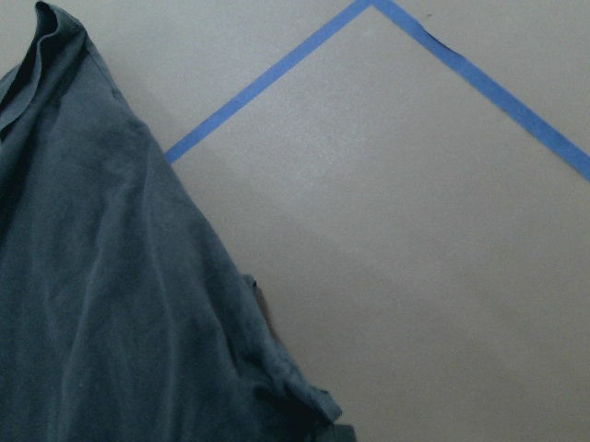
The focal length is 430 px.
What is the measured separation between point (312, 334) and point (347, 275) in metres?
0.034

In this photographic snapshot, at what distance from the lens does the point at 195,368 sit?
200 millimetres

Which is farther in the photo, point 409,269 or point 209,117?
point 209,117

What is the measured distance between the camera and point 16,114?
27.1cm

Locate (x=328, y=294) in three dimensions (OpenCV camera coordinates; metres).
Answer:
(0.016, 0.037, 0.213)

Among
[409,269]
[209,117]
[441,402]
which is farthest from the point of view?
[209,117]

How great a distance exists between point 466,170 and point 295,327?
11.7cm

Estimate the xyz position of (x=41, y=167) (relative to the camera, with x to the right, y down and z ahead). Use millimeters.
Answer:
(-157, -32, 262)

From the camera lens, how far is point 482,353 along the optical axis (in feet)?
0.619

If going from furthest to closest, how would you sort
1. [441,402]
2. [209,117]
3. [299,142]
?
[209,117], [299,142], [441,402]

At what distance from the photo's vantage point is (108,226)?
0.234 meters

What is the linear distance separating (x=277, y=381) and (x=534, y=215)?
0.143m

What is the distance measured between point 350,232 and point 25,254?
192 mm

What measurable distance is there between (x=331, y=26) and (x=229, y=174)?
0.114 metres

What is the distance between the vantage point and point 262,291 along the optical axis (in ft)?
0.730

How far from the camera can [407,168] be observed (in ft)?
0.736

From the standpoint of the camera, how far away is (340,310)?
209mm

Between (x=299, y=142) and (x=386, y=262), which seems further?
(x=299, y=142)

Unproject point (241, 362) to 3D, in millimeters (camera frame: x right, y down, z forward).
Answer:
(-26, 68, 202)

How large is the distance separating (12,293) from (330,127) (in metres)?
0.212

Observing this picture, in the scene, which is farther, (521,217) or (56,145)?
(56,145)

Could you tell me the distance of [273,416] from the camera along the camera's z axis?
0.190 metres

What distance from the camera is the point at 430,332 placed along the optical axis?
0.645ft
